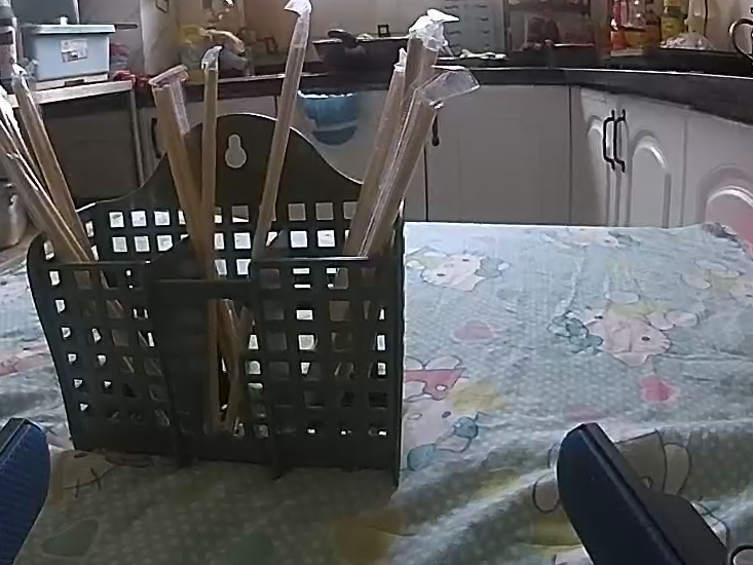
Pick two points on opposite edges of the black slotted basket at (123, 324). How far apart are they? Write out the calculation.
Physical span ≈ 17.3 cm
Edge pixels: (212, 459), (219, 119)
Span in the image = √((219 − 212)² + (459 − 119)²) = 340 px
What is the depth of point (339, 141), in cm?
170.3
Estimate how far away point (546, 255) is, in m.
0.571
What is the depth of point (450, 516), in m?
0.242
